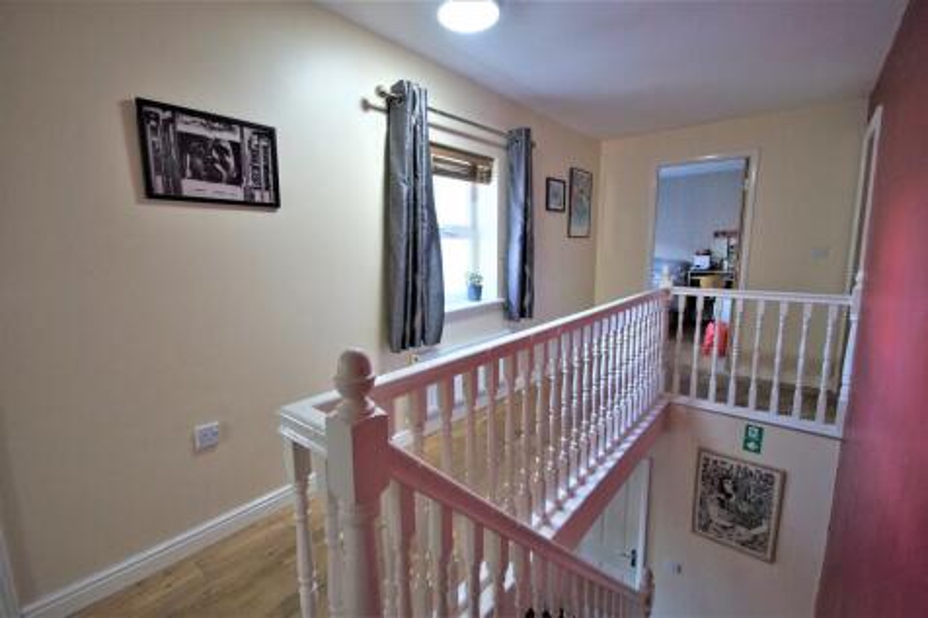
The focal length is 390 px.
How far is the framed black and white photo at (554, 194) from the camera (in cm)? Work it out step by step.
Edges: (556, 177), (556, 212)
Physical size: about 31.5 cm
Size in pixels = 212 - 177 = 35 px
Depth = focal length * physical size / size in pixels = 390 * 31.5 / 35 = 351.0 cm
